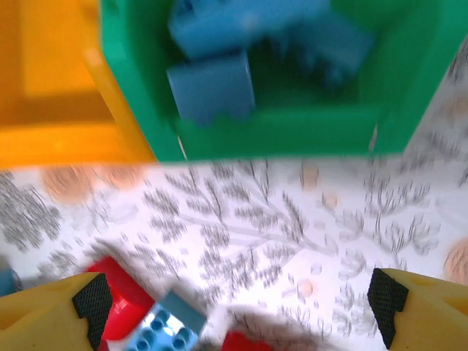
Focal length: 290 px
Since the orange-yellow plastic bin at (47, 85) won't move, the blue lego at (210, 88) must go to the left in the image to meet it.
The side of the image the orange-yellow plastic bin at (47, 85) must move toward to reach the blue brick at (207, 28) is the right.
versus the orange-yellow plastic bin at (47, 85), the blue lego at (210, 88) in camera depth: closer
